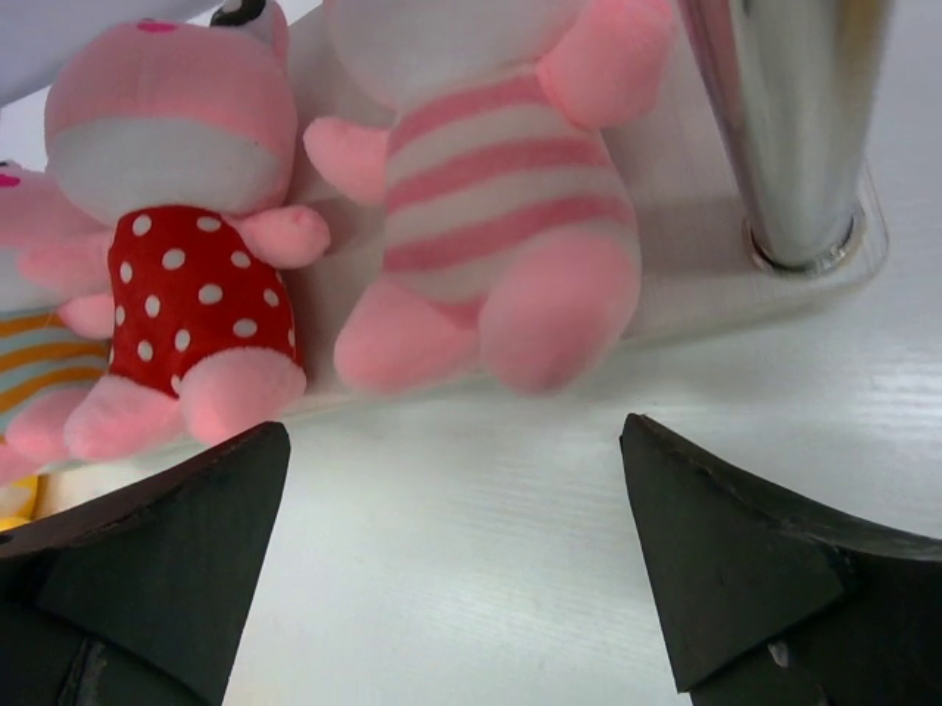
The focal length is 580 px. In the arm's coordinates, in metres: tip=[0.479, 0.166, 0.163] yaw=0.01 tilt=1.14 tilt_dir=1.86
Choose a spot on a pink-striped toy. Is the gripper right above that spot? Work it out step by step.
Pink-striped toy: at (511, 272)
Going straight down, the gripper lands at: (613, 444)
Offset right in the image ≈ 0.020 m (measured parallel to the ground, though from here the point appears left of the landing spot)
Offset up in the image ≈ 0.038 m
Image right, in the arm's axes = (cos(yaw), sin(yaw)) = (cos(0.01), sin(0.01)) = (1.000, 0.010)
Image up, in the arm's axes = (-sin(yaw), cos(yaw)) = (-0.010, 1.000)
Move = offset right × image right + offset up × image up = 0.020 × (1.000, 0.010) + 0.038 × (-0.010, 1.000) = (0.020, 0.038) m
New position = tip + move = (0.479, 0.166) + (0.020, 0.038) = (0.499, 0.204) m
Length of the move = √(0.020² + 0.038²) = 0.043 m
Lined up (within 0.02 m)? 0.043 ≥ 0.02, so no
